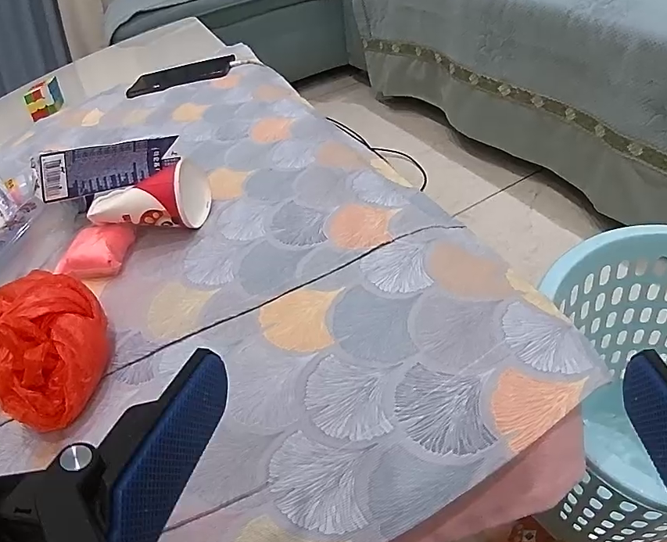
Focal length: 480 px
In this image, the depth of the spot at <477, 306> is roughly 9.8 inches.
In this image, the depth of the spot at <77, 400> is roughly 9.1 inches.
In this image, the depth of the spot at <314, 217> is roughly 13.2 inches.
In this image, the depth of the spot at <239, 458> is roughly 8.3 inches.
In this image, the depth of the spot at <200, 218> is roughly 14.0 inches.
